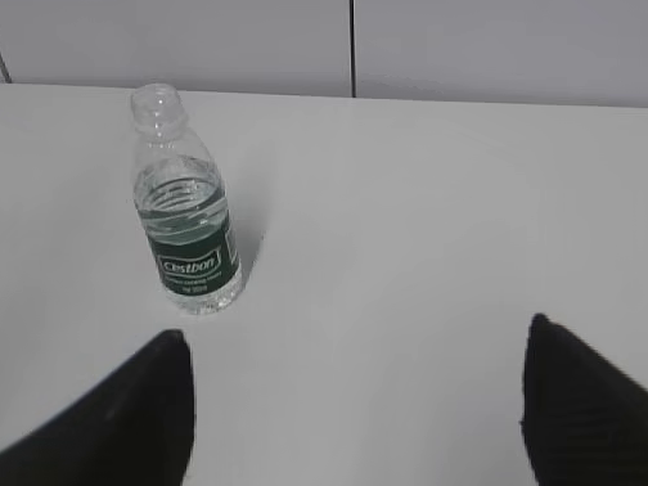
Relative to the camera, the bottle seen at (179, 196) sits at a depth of 16.3 in.
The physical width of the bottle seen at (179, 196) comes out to 2.3 in.
